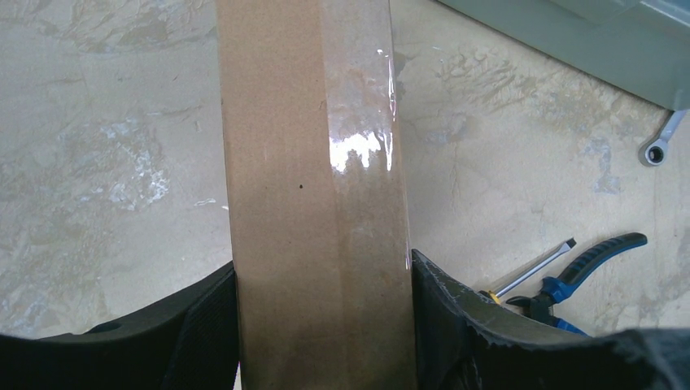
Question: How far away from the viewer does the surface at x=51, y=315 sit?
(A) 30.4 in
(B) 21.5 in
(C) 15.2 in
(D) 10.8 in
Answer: (D) 10.8 in

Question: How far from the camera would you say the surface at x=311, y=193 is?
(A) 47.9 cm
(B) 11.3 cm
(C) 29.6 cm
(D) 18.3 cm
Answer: (B) 11.3 cm

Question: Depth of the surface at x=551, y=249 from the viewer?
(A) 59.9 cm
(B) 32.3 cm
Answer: (B) 32.3 cm

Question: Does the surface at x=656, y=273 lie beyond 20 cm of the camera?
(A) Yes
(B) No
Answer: (A) Yes

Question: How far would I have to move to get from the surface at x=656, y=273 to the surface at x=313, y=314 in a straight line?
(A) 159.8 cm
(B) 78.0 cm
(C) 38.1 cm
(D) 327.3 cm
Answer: (C) 38.1 cm

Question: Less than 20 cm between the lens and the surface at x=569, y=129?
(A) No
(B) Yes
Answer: (A) No

